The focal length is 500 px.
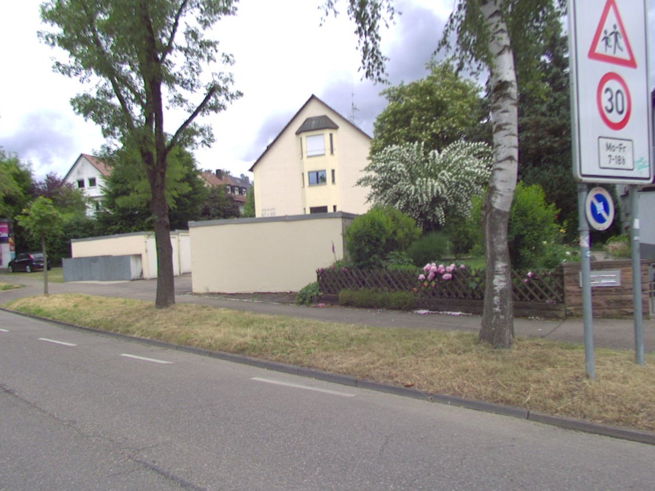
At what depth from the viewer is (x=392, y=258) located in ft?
49.0

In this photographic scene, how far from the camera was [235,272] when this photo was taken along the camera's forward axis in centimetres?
1672

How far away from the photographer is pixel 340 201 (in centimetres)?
3875

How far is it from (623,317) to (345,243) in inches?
320

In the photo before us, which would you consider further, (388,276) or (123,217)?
(123,217)

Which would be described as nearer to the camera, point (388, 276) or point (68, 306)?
point (388, 276)

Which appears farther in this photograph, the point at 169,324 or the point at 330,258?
the point at 330,258

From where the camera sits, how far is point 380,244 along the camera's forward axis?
13170 millimetres

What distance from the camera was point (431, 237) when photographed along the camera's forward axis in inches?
629

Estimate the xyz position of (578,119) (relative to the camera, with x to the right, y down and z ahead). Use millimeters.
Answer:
(2327, -1135, 4824)

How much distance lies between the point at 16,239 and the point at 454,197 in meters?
41.3

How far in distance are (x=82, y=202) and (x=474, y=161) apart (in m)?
43.2

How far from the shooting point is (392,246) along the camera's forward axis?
1517 centimetres

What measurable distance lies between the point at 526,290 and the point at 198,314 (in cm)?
700

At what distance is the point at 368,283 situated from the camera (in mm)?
12556

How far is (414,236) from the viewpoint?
14889 mm

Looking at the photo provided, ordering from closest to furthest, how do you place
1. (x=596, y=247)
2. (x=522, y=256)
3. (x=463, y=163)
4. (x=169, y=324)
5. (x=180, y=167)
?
(x=596, y=247), (x=169, y=324), (x=522, y=256), (x=180, y=167), (x=463, y=163)

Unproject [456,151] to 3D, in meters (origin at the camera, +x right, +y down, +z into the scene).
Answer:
(4.46, -3.17, 17.76)

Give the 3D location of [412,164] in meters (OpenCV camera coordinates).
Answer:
(2.86, -2.69, 17.26)

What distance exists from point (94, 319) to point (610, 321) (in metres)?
10.7

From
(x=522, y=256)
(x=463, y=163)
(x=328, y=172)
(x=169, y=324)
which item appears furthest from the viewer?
(x=328, y=172)

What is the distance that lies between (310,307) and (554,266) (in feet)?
18.8

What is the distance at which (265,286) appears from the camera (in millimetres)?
16297
